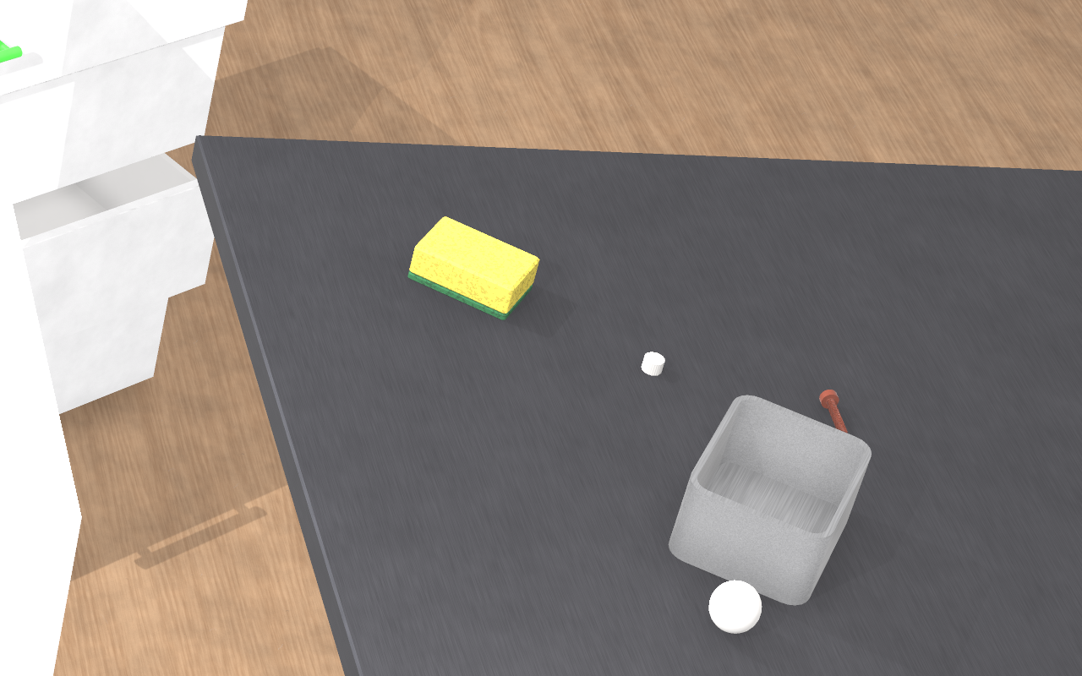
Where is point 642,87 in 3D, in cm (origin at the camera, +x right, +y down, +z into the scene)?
(14.0, -34.8, 439.1)

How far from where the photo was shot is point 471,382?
2558 millimetres

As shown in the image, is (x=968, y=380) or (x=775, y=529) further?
(x=968, y=380)

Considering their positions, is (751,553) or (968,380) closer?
(751,553)

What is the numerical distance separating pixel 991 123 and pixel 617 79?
559 mm

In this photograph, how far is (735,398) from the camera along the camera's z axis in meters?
2.503

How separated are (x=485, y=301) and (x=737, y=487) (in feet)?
0.907

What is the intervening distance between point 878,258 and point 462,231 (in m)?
0.409

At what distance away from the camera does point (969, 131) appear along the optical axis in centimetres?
449.6

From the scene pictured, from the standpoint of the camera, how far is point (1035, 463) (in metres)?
2.644

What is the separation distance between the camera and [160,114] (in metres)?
3.326

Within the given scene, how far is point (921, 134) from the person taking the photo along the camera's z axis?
4.459 m

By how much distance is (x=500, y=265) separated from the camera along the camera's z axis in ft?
8.661

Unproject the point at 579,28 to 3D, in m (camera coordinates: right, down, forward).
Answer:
(0.055, -0.439, 4.482)

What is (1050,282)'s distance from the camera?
9.431 ft

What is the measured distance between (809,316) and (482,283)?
0.307 metres

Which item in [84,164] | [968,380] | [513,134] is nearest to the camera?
[968,380]
